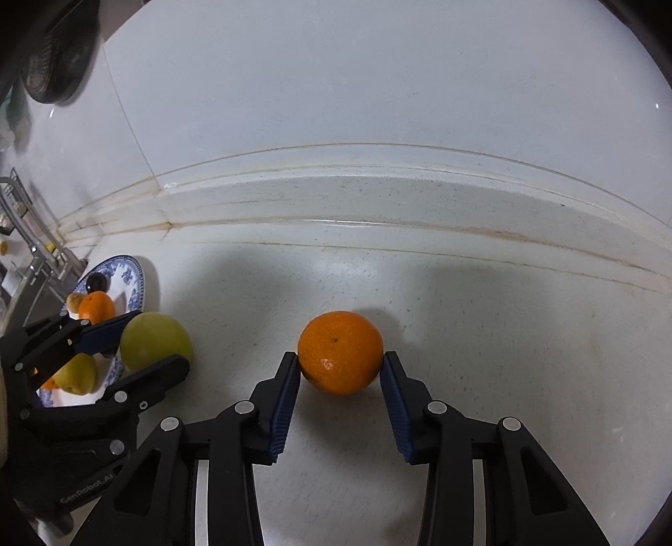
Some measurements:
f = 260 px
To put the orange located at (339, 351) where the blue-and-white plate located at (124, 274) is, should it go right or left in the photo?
left

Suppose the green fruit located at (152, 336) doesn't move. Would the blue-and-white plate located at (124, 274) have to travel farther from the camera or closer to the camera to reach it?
closer

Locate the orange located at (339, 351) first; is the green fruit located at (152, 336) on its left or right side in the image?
left

